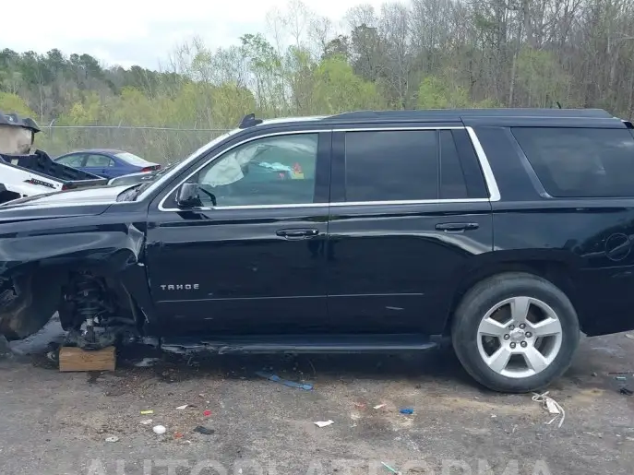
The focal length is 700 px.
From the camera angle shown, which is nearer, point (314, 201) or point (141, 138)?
point (314, 201)

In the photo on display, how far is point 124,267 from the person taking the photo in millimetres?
4889

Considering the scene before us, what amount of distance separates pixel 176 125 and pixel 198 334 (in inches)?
917

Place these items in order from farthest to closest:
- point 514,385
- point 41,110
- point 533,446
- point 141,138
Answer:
1. point 41,110
2. point 141,138
3. point 514,385
4. point 533,446

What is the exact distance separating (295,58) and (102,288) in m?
22.4

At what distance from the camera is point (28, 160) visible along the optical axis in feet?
32.0

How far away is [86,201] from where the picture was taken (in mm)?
5264

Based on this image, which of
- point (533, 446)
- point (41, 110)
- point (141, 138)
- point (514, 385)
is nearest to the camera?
point (533, 446)

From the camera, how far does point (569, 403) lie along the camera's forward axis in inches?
190

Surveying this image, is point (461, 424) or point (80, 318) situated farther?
point (80, 318)

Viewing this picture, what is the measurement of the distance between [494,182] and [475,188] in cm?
14

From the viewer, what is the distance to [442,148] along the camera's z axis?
498 cm

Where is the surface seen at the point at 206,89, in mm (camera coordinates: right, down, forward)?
(-4325, -5767, 27308)

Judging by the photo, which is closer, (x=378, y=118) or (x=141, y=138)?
(x=378, y=118)

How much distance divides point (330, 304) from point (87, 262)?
174 cm

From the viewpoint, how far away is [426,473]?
3829 mm

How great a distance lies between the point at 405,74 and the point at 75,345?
2724 centimetres

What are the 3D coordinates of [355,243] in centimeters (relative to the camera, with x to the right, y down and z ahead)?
(27, 4, 482)

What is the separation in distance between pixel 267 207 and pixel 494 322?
1774 millimetres

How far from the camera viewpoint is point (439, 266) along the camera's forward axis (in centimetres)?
483

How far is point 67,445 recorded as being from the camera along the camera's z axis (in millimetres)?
4130

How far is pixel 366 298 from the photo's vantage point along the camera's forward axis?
16.0 ft

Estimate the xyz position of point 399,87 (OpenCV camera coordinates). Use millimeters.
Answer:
(3586, -6563, 30480)
